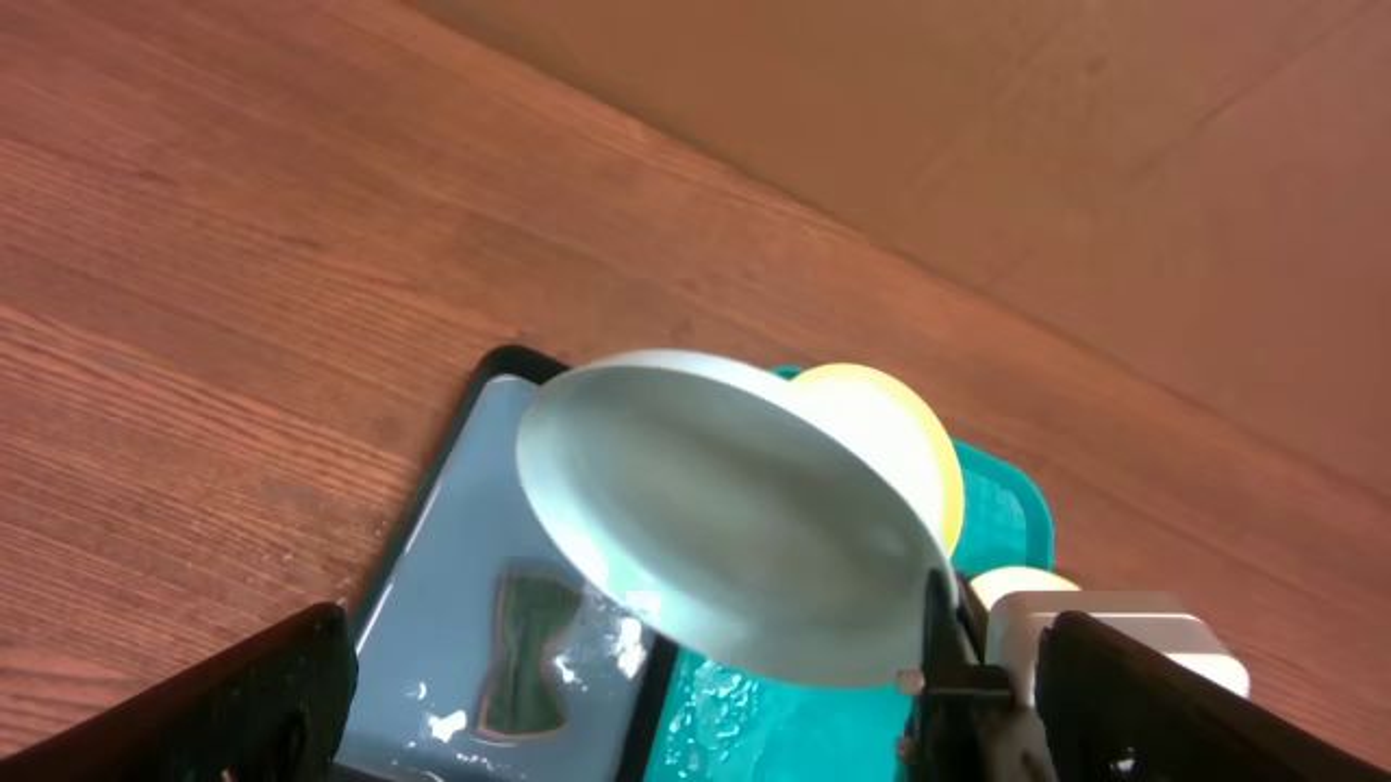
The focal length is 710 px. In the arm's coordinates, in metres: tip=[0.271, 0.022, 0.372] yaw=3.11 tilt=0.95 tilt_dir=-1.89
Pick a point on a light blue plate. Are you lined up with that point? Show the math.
Light blue plate: pixel (718, 511)
Going straight down, the gripper lands at: (457, 703)
Error right in the image: about 0.082 m
Error up in the image: about 0.075 m
Image right, in the arm's axes = (cos(yaw), sin(yaw)) = (cos(3.11), sin(3.11)) = (-1.000, 0.032)
Image up, in the arm's axes = (-sin(yaw), cos(yaw)) = (-0.032, -1.000)
Move = error right * image right + error up * image up = 0.082 * (-1.000, 0.032) + 0.075 * (-0.032, -1.000) = (-0.084, -0.072) m
New position = tip + move = (0.271, 0.022) + (-0.084, -0.072) = (0.187, -0.050) m
Distance to move = sqrt((-0.084)^2 + (-0.072)^2) = 0.111 m
Lined up (within 0.02 m)? 0.111 >= 0.02, so no
